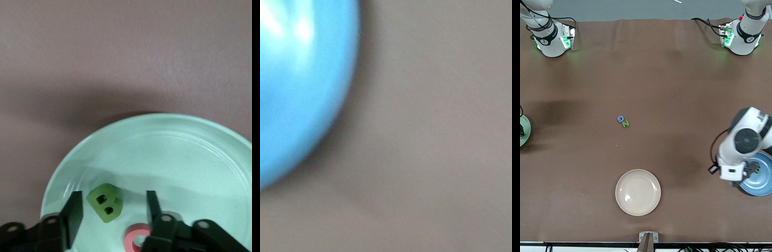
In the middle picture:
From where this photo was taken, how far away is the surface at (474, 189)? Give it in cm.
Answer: About 24.7 cm
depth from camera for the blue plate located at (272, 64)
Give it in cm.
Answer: About 25.7 cm
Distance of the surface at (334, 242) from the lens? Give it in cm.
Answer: About 25.8 cm
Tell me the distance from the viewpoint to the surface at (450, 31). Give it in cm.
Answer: About 24.8 cm
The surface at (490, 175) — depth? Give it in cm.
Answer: About 24.6 cm
